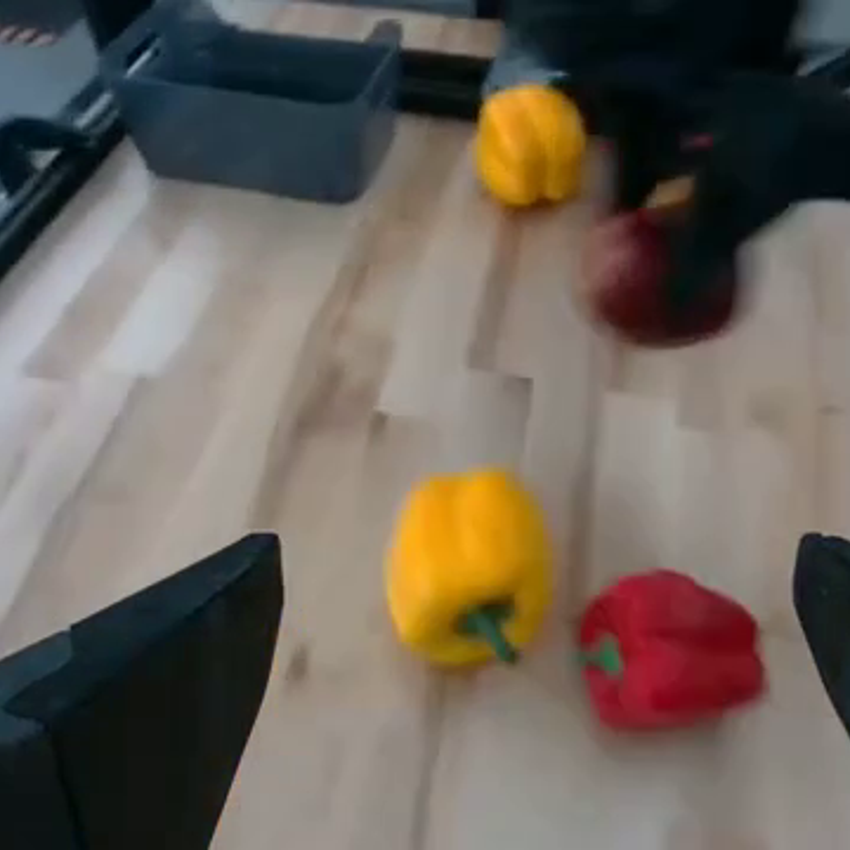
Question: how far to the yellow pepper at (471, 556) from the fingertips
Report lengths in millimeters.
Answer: 209 mm

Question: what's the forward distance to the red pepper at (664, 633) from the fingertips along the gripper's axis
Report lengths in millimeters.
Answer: 167 mm

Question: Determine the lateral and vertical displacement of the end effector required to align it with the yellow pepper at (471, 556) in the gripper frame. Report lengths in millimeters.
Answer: left: 12 mm, down: 100 mm

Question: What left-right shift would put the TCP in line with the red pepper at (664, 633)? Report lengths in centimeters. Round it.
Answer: right: 7 cm

